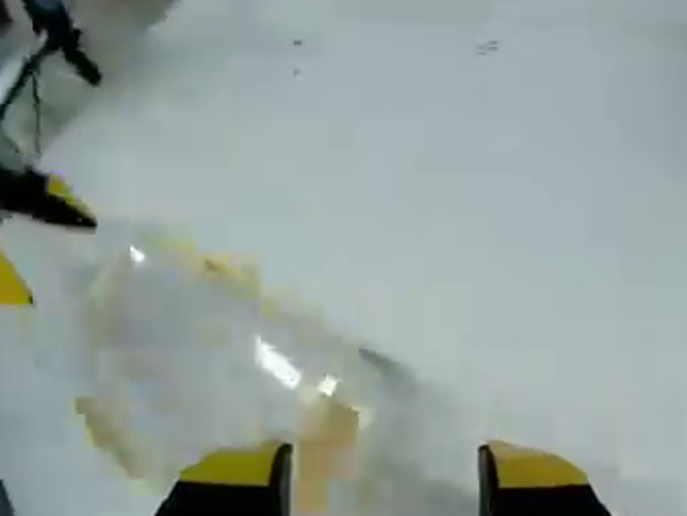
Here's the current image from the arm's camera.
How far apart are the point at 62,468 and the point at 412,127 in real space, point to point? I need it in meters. 0.416
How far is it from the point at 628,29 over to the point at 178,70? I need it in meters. 0.547
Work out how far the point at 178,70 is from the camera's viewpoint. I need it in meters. 0.533
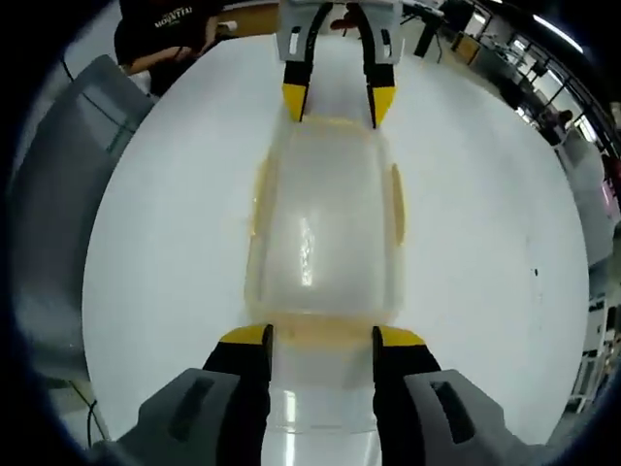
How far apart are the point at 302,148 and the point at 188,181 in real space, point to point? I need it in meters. 0.112
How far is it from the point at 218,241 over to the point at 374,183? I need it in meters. 0.137
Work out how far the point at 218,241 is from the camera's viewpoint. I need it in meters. 0.146
